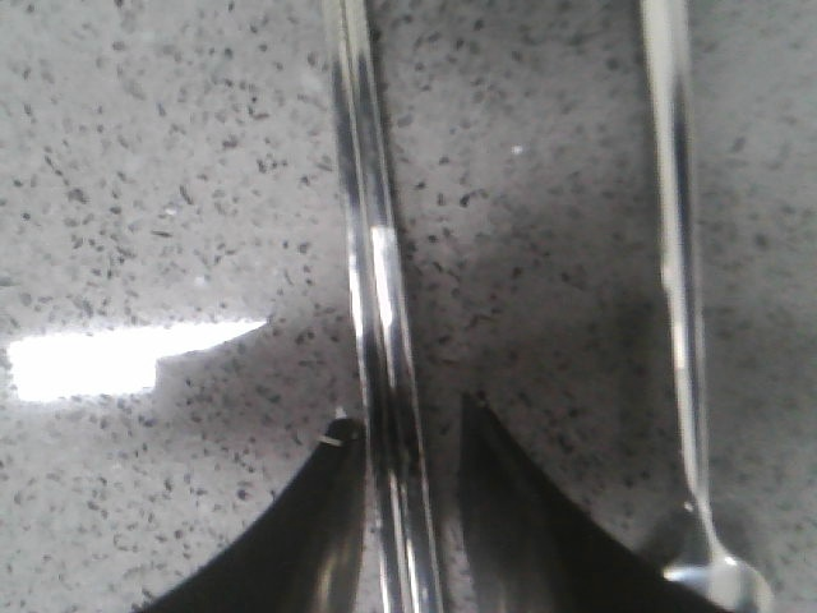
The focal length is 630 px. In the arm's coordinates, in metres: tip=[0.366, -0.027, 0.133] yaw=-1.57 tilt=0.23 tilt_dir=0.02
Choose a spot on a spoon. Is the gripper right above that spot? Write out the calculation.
Spoon: at (705, 567)
Going straight down, the gripper lands at: (420, 430)
Error right in the image ≈ 0.062 m
Error up in the image ≈ -0.033 m
Image right, in the arm's axes = (cos(yaw), sin(yaw)) = (cos(-1.57), sin(-1.57)) = (0.001, -1.000)
Image up, in the arm's axes = (-sin(yaw), cos(yaw)) = (1.000, 0.001)
Move = error right × image right + error up × image up = 0.062 × (0.001, -1.000) + (-0.033) × (1.000, 0.001) = (-0.033, -0.062) m
Target = tip + move = (0.366, -0.027) + (-0.033, -0.062) = (0.333, -0.089) m
Distance to move = √((-0.033)² + (-0.062)²) = 0.070 m
Lined up (within 0.02 m)? 0.070 ≥ 0.02, so no
